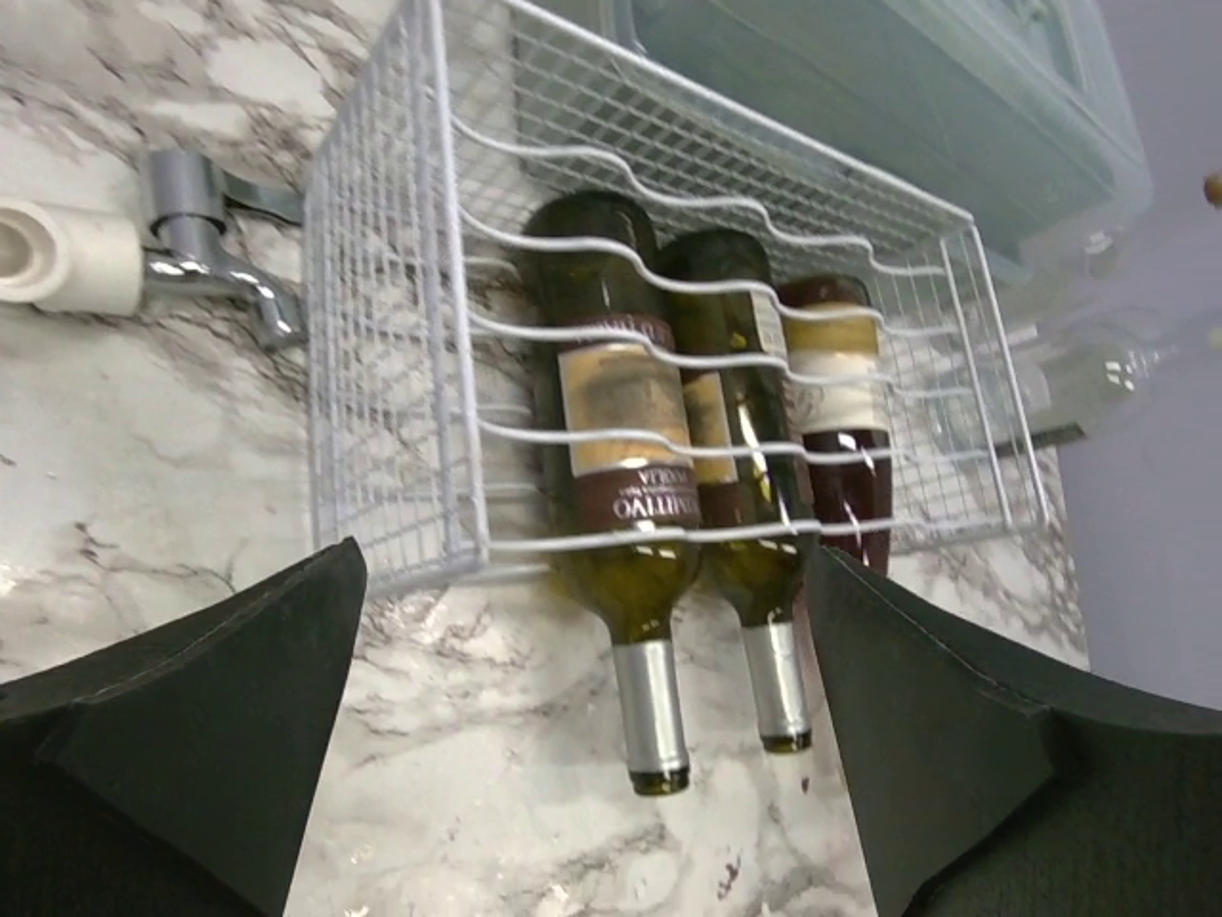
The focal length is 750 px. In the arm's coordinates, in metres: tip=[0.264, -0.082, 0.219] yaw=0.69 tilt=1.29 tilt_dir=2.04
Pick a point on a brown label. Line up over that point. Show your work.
Brown label: at (701, 390)
Where the gripper would land: (289, 649)
Error right in the picture ≈ 0.168 m
Error up in the picture ≈ 0.138 m
Picture right, in the arm's axes = (cos(yaw), sin(yaw)) = (cos(0.69), sin(0.69)) = (0.771, 0.637)
Picture up, in the arm's axes = (-sin(yaw), cos(yaw)) = (-0.637, 0.771)
Move = error right × picture right + error up × picture up = 0.168 × (0.771, 0.637) + 0.138 × (-0.637, 0.771) = (0.042, 0.213) m
Target = tip + move = (0.264, -0.082) + (0.042, 0.213) = (0.306, 0.131) m
Length of the move = √(0.042² + 0.213²) = 0.217 m
Lined up to begin with (within 0.02 m)? 0.217 ≥ 0.02, so no
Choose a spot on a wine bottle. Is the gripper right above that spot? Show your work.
Wine bottle: at (608, 486)
Where the gripper would land: (289, 649)
Error right in the picture ≈ 0.110 m
Error up in the picture ≈ 0.074 m
Picture right, in the arm's axes = (cos(yaw), sin(yaw)) = (cos(0.69), sin(0.69)) = (0.771, 0.637)
Picture up, in the arm's axes = (-sin(yaw), cos(yaw)) = (-0.637, 0.771)
Move = error right × picture right + error up × picture up = 0.110 × (0.771, 0.637) + 0.074 × (-0.637, 0.771) = (0.038, 0.127) m
Target = tip + move = (0.264, -0.082) + (0.038, 0.127) = (0.302, 0.045) m
Length of the move = √(0.038² + 0.127²) = 0.133 m
Lined up (within 0.02 m)? 0.133 ≥ 0.02, so no
